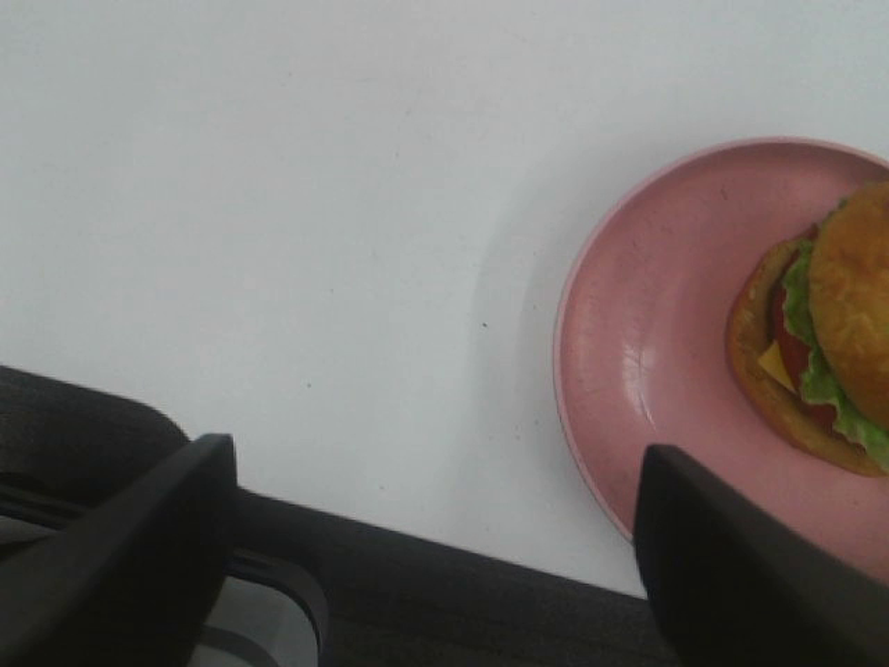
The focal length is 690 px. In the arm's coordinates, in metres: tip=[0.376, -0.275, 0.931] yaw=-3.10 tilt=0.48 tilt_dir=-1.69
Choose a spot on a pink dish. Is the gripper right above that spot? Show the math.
Pink dish: at (653, 349)
Going straight down, the gripper lands at: (401, 424)
Offset right in the picture: about 0.109 m
Offset up in the picture: about 0.032 m
Picture right, in the arm's axes = (cos(yaw), sin(yaw)) = (cos(-3.10), sin(-3.10)) = (-0.999, -0.042)
Picture up, in the arm's axes = (-sin(yaw), cos(yaw)) = (0.042, -0.999)
Move = offset right * picture right + offset up * picture up = 0.109 * (-0.999, -0.042) + 0.032 * (0.042, -0.999) = (-0.108, -0.037) m
Goal = tip + move = (0.376, -0.275) + (-0.108, -0.037) = (0.268, -0.312) m
Length of the move = sqrt((-0.108)^2 + (-0.037)^2) = 0.114 m
Lined up (within 0.02 m)? 0.114 >= 0.02, so no
